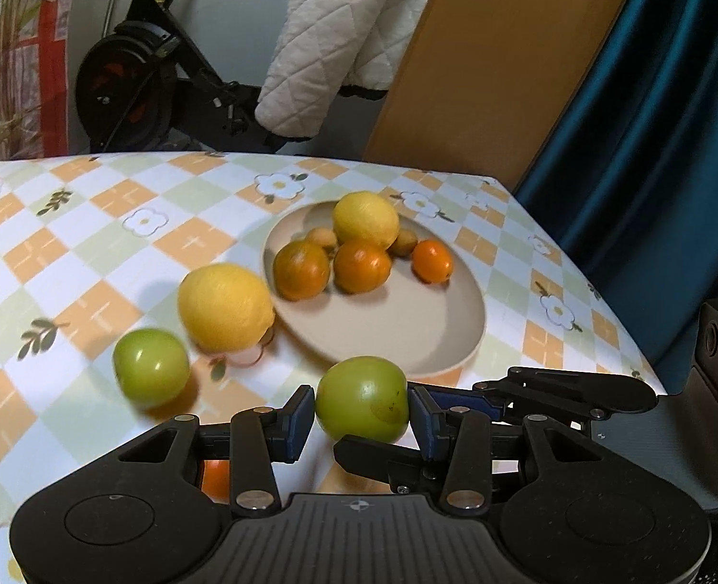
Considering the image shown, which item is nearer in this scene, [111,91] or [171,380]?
[171,380]

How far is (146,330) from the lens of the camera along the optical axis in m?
0.174

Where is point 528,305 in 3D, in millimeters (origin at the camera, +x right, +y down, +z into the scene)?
(193, 14, 375)

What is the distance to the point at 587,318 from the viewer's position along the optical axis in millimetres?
403

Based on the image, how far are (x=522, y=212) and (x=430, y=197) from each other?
20.3cm

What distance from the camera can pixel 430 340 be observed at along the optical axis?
0.943 feet

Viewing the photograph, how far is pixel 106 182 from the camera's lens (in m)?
0.302

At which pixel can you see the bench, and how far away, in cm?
(81,236), 24.5 cm

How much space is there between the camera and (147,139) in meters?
0.968

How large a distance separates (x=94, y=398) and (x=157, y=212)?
7.46 inches

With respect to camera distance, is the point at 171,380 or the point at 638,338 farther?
the point at 638,338

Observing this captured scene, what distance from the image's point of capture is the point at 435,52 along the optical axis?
50.5cm

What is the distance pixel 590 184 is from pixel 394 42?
50.2cm

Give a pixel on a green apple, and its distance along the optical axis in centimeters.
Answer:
(362, 398), 14.2 centimeters

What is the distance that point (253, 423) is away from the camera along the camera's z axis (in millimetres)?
95

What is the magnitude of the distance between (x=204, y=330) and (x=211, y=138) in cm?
99.8

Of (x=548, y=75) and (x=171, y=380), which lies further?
(x=548, y=75)

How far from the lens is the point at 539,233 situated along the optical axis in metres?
0.527

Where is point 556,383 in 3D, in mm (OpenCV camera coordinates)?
(103, 47, 162)

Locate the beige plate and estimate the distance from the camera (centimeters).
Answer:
(469, 321), 29.9 centimeters
